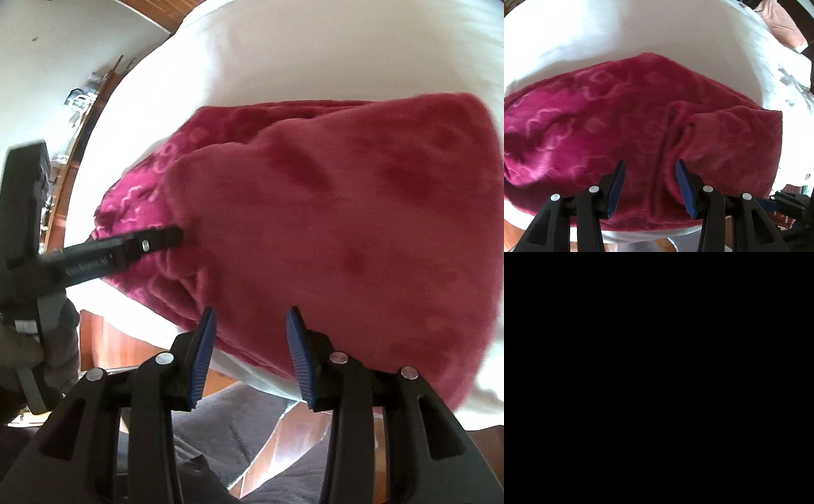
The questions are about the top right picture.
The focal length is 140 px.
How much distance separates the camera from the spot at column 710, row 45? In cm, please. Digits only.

30.4

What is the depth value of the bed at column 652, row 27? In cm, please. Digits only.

27.5

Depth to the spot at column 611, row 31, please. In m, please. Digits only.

0.250

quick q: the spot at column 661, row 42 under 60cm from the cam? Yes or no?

yes

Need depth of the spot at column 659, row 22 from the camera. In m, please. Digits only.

0.279

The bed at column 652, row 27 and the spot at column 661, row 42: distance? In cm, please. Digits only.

5.5

